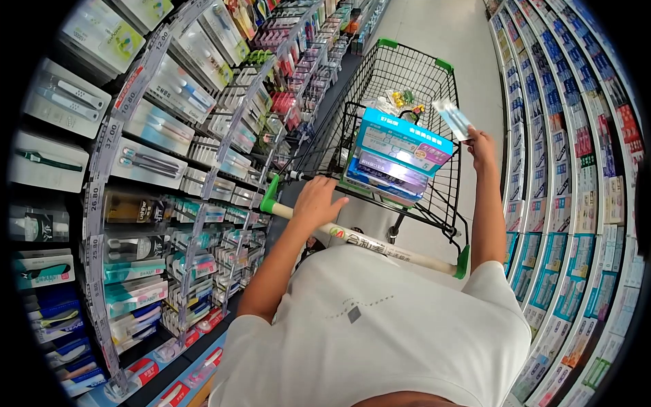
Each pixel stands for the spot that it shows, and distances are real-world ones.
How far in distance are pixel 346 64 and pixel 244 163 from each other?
1.250 metres

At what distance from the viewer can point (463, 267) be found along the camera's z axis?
424 millimetres

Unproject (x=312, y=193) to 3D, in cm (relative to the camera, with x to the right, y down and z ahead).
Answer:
(-2.8, -2.0, 43.1)

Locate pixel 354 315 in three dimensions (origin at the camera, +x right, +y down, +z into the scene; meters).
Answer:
(0.035, 0.138, 0.232)

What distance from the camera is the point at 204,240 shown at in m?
0.568

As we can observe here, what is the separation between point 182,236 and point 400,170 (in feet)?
1.991

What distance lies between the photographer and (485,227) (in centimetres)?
33.8

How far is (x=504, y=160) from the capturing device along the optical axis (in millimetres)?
1255

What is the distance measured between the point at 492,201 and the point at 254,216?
0.881 metres

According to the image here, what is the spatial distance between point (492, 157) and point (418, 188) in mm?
221

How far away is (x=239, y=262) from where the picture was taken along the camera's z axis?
84.6 cm

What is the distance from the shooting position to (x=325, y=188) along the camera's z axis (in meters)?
0.443

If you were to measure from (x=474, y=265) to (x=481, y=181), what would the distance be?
0.621 ft

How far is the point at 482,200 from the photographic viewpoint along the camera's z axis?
36.6 centimetres

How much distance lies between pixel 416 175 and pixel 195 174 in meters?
0.581

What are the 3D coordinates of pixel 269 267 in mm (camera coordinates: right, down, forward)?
(-99, 112, 350)

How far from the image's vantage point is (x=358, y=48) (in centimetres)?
126.0

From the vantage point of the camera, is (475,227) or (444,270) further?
(444,270)

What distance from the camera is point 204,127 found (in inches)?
20.60
